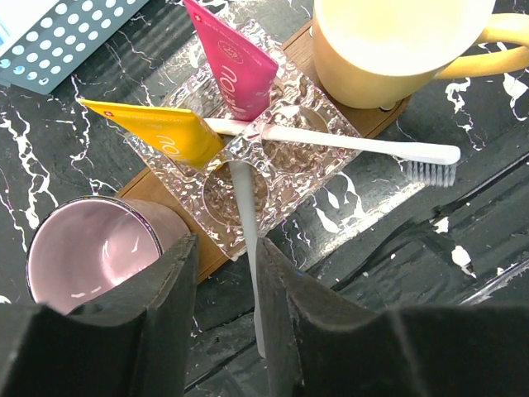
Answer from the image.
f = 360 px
How far are the fingers' ends from the purple cup @ (93, 255)? 0.168 meters
Along the gripper's pointing direction, how far is the fingertip plane from the dark-brown tray @ (145, 187)? 0.115 meters
What is the distance that the fingertips are from the yellow mug @ (392, 49)? 0.121 meters
How far must you still advance to be level with the yellow toothpaste @ (160, 132)? 0.042 meters
how much do we shift the wrist sideways to center the fingers on the dark-brown tray @ (145, 187) Left by 0.067 meters
